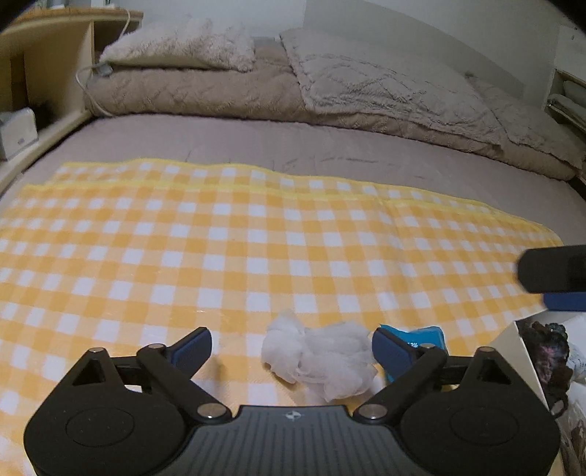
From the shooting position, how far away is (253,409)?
2.43 inches

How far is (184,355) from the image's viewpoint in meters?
0.109

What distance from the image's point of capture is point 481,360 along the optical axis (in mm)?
76

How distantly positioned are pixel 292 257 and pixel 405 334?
126 mm

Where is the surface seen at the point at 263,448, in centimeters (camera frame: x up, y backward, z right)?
(-3.8, -4.8, -0.6)

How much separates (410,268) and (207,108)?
1.675 feet

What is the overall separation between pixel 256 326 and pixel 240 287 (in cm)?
4.0

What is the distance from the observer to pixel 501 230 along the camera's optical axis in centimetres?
36.3

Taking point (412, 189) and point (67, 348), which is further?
point (412, 189)

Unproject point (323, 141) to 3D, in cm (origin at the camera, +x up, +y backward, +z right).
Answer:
(24.7, -49.4, 6.1)

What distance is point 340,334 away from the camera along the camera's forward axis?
0.157m

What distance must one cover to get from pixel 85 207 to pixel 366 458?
350mm

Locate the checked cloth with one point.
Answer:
(256, 249)

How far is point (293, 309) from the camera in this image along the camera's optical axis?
0.223 m

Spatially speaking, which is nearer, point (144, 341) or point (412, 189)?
point (144, 341)

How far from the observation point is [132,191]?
0.926 ft

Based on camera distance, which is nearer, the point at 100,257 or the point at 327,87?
the point at 100,257

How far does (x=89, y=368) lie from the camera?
0.073m
